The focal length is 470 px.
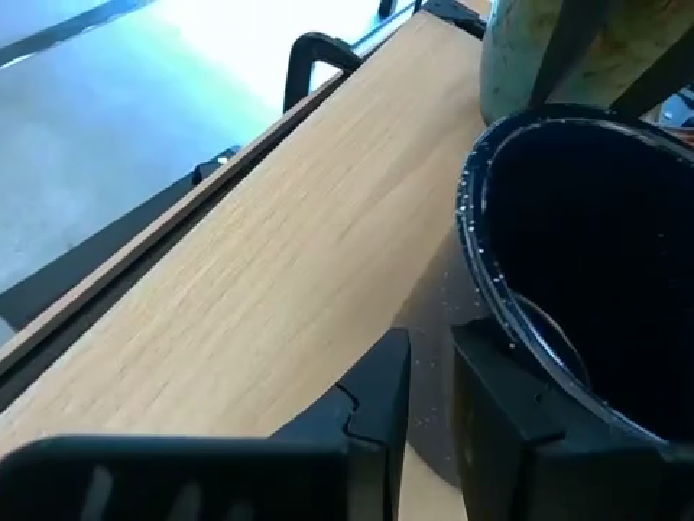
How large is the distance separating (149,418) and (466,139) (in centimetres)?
20.2

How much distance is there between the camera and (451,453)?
6.28 inches

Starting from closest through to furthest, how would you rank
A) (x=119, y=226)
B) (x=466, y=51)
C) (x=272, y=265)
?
1. (x=272, y=265)
2. (x=466, y=51)
3. (x=119, y=226)

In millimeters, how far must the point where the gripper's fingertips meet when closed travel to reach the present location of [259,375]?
77

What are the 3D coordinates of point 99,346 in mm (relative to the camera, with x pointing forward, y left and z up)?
(160, 81, -28)

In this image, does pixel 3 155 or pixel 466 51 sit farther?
pixel 3 155

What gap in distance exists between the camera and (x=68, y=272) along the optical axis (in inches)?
27.92

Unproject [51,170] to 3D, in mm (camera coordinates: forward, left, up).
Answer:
(1442, 866, 265)

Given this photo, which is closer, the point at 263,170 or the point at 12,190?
the point at 263,170

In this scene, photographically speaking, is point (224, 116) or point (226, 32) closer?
point (224, 116)

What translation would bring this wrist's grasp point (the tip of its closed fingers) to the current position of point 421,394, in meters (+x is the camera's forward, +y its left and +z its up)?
(0.061, -0.008, -0.029)

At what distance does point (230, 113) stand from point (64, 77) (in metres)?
0.549

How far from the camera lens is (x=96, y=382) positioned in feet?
0.501

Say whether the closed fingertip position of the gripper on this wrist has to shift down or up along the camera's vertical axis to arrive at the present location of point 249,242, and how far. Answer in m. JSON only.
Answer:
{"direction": "up", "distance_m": 0.027}

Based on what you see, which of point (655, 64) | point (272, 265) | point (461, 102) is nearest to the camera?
point (655, 64)

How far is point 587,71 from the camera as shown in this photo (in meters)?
0.155

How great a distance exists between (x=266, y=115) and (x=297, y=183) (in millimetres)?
1651

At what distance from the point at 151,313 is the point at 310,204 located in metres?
0.079

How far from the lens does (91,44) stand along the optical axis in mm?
1777

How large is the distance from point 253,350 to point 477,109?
0.193 metres

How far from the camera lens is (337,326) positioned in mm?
180

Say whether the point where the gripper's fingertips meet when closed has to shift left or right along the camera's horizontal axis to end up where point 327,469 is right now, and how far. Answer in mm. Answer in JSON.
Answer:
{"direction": "left", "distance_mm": 20}

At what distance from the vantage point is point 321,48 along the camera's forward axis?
48.1 centimetres

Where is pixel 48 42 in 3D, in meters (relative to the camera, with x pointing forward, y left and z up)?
(1.737, 1.052, 0.769)

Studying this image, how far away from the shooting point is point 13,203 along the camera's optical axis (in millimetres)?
1356

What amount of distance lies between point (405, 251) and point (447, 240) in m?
0.022

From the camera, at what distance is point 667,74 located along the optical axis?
14.6 centimetres
